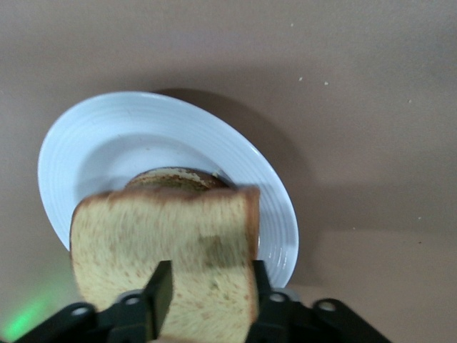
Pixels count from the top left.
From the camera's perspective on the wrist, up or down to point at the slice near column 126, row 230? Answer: up
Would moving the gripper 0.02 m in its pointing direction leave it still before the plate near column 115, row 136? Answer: yes
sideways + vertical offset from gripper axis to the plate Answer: left 0.069 m, up 0.081 m
